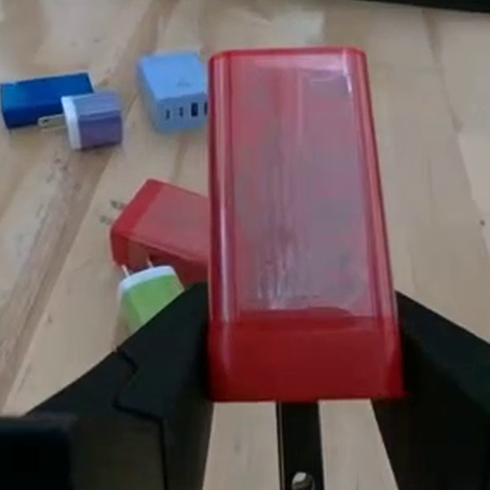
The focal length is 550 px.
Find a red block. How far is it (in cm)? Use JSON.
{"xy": [304, 344], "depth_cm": 7.3}
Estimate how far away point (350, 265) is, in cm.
7.6
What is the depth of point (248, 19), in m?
0.506
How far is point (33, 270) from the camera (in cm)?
28.9
